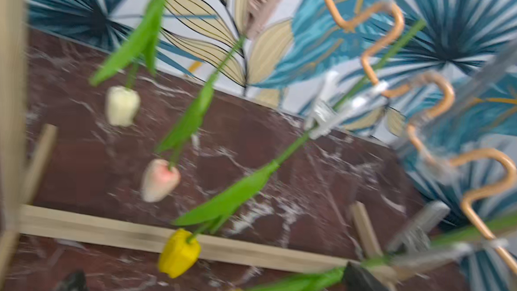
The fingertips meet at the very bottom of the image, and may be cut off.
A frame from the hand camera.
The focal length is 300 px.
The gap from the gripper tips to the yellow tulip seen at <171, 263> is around 25 cm.
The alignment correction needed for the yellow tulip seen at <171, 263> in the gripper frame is 5 cm to the left and 19 cm down.
